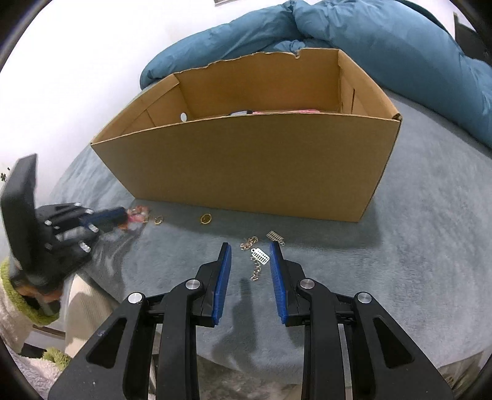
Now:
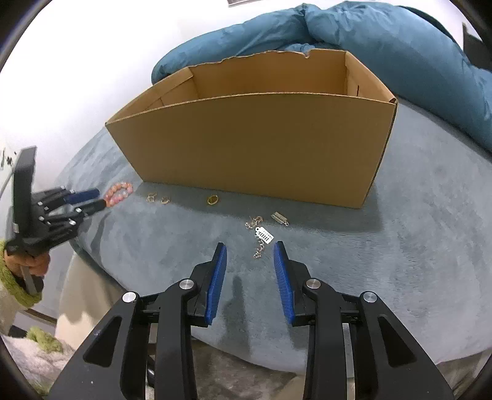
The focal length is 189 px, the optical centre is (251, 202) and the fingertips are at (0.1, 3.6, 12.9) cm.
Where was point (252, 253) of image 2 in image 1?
[249, 275]
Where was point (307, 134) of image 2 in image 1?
[302, 155]
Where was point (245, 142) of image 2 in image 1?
[236, 163]
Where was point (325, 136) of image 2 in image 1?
[322, 157]
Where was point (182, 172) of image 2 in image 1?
[173, 191]
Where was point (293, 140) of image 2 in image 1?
[287, 160]
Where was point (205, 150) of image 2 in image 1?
[194, 170]
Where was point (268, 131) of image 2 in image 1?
[260, 151]
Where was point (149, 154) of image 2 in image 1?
[138, 174]
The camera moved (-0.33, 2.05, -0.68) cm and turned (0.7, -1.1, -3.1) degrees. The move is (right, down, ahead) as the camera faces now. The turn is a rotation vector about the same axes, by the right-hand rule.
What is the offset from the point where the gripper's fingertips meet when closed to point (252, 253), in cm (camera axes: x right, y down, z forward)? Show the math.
In image 1: (249, 275)
Lens distortion: too large to triangulate
Depth ≈ 15.9 cm
Right of the camera = (x - centre x) · depth / focal length = (252 - 251) · 15.9 / 189 = 0.1 cm
Down from the camera = (y - centre y) · depth / focal length = (253 - 202) · 15.9 / 189 = 4.3 cm
Offset = (right, down, depth) - fingertips = (0.1, 4.3, 15.9) - (0.1, 3.6, 12.9) = (0.0, 0.7, 3.0) cm
If I closed now, would that point be between the fingertips? no
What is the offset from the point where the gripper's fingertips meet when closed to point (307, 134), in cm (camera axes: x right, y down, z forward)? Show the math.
In image 1: (302, 155)
Lens distortion: too large to triangulate
Depth ≈ 11.8 cm
Right of the camera ≈ 3.7 cm
Down from the camera ≈ -4.5 cm
Offset = (right, down, depth) - fingertips = (3.7, -4.5, 11.8) - (0.1, 3.6, 12.9) = (3.6, -8.1, -1.1) cm
If I closed now, would that point be between the fingertips? no
